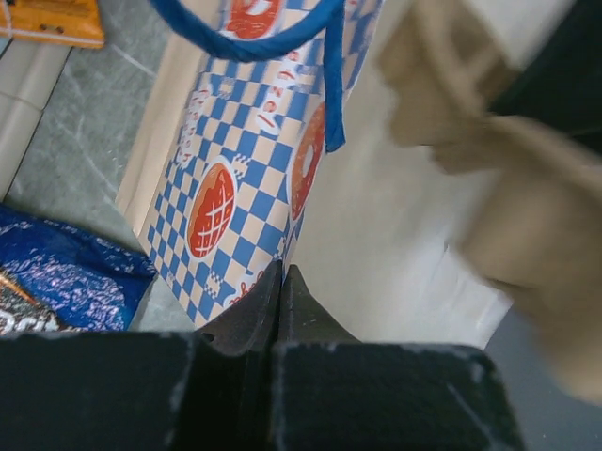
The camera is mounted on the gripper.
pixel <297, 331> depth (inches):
3
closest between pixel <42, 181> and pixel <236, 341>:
pixel <236, 341>
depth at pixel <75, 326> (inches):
14
